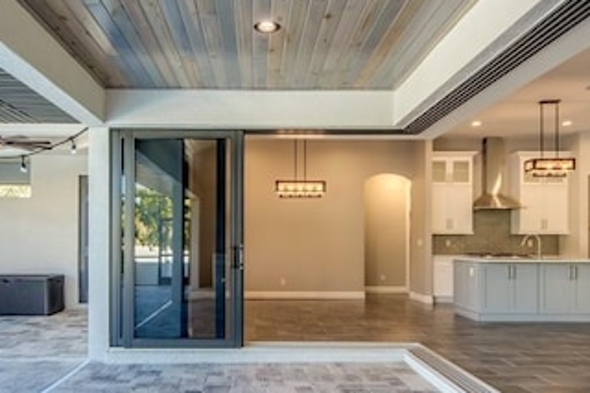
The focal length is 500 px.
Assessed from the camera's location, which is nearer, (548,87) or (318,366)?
(318,366)

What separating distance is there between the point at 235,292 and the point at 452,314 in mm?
4153

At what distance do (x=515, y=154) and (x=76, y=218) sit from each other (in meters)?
8.23

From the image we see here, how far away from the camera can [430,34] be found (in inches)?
154

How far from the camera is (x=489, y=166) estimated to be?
9844 mm

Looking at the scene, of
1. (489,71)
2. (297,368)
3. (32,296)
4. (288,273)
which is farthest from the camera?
(288,273)

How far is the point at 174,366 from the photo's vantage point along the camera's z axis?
4959 mm

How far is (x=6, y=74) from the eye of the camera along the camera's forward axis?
3878mm

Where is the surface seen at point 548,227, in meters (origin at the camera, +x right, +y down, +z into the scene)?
(4.59, 0.63, 9.52)

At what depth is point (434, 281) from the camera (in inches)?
370

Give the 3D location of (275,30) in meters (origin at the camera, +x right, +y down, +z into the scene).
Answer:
(-0.16, -1.20, 3.76)

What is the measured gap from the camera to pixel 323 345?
5398 millimetres

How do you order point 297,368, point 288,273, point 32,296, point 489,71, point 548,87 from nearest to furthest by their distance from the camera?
point 489,71 < point 297,368 < point 548,87 < point 32,296 < point 288,273

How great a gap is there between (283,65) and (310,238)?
5979 mm

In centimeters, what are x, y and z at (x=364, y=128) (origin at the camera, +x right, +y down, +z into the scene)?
(71, -70, 546)

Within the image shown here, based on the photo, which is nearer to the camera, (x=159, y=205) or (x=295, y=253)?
(x=159, y=205)

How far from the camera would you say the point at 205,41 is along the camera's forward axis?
12.9 feet

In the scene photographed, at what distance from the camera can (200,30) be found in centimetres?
373

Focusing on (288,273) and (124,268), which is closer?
(124,268)

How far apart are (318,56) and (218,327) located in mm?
2953

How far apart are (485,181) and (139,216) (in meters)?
7.00

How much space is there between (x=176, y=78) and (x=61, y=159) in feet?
17.4

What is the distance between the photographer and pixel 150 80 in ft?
16.1
